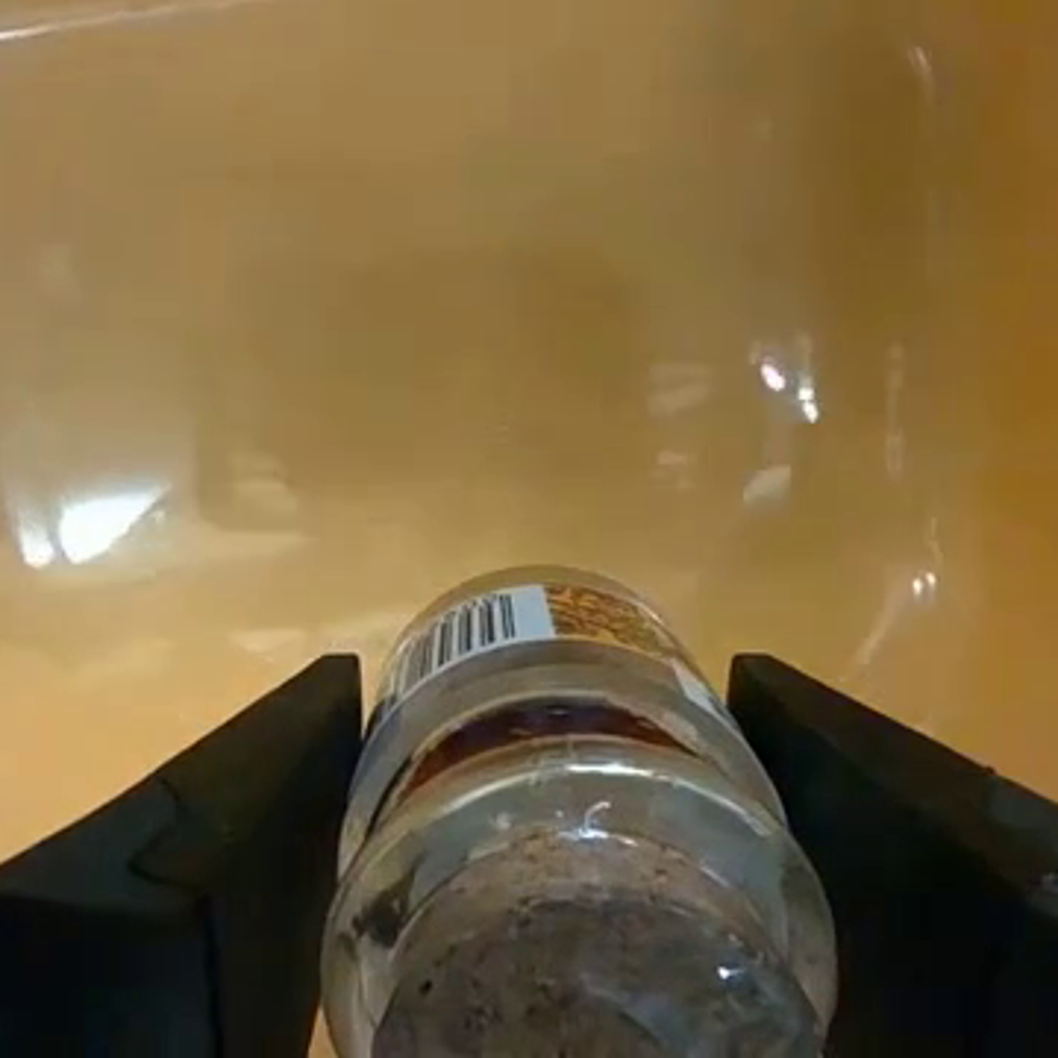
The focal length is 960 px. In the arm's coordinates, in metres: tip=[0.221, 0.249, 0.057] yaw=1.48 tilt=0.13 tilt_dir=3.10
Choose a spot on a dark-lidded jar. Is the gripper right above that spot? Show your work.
Dark-lidded jar: pixel (583, 906)
Going straight down, the gripper lands at: (555, 704)
Gap right in the picture ~ -0.003 m
Gap up in the picture ~ 0.006 m, ignoring height (the point only appears below the landing spot because of the viewpoint)
Picture right, in the arm's axes = (cos(yaw), sin(yaw)) = (cos(1.48), sin(1.48)) = (0.091, 0.996)
Picture up, in the arm's axes = (-sin(yaw), cos(yaw)) = (-0.996, 0.091)
Move = gap right * picture right + gap up * picture up = -0.003 * (0.091, 0.996) + 0.006 * (-0.996, 0.091) = (-0.006, -0.002) m
Goal = tip + move = (0.221, 0.249) + (-0.006, -0.002) = (0.215, 0.247) m
Length of the move = sqrt((-0.006)**2 + (-0.002)**2) = 0.006 m
Lined up (within 0.02 m)? 0.006 < 0.02, so yes
